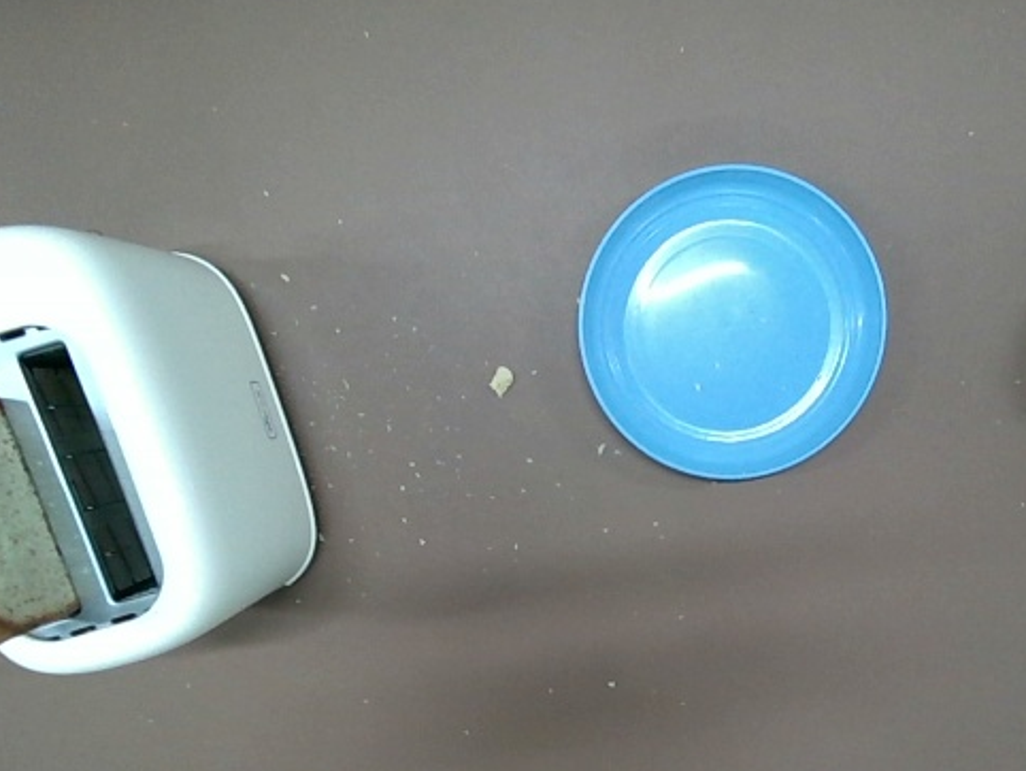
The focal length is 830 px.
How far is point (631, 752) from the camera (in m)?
0.594
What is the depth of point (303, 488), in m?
0.545
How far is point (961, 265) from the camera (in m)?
0.545
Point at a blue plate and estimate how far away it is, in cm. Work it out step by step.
Position in the image: (733, 303)
Opposite edges: (733, 167), (733, 478)
Size in the image = 478 - 167 = 311 px
Actual size ≈ 19.8 cm
Distance from the camera = focal length · actual size / size in the image = 830 · 19.8 / 311 = 52.8 cm
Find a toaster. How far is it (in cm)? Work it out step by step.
Position in the image: (118, 350)
Opposite edges: (45, 226), (178, 644)
Size in the image = √((178 - 45)² + (644 - 226)²) = 439 px
Actual size ≈ 21.2 cm
Distance from the camera = focal length · actual size / size in the image = 830 · 21.2 / 439 = 40.1 cm
